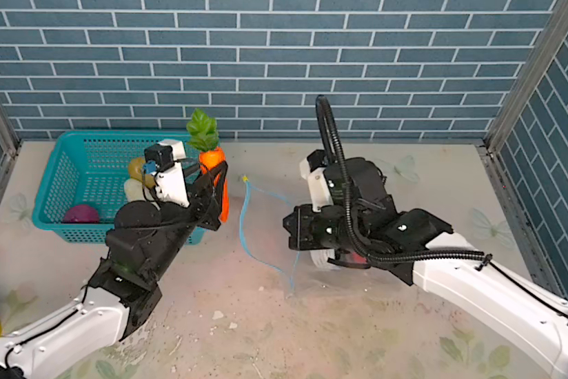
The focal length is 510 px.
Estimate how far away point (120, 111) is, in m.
1.200
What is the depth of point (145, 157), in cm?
67.3
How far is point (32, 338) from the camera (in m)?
0.504
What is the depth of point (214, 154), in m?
0.755
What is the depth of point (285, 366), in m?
0.890
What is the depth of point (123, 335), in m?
0.627
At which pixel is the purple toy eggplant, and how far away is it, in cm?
(81, 214), 102.4 cm
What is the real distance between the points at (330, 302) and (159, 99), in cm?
59.3
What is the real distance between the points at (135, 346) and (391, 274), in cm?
50.5
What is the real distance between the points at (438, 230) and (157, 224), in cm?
33.1
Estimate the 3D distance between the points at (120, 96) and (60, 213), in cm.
30.4
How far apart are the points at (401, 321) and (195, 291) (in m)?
0.392
